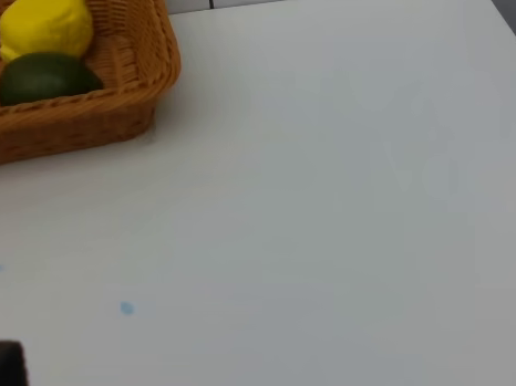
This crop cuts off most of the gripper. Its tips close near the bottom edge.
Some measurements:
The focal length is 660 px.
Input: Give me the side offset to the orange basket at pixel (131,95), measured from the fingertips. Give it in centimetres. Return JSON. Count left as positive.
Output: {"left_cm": 9.4}
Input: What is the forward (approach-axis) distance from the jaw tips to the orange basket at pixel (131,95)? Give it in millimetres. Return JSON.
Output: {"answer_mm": 363}
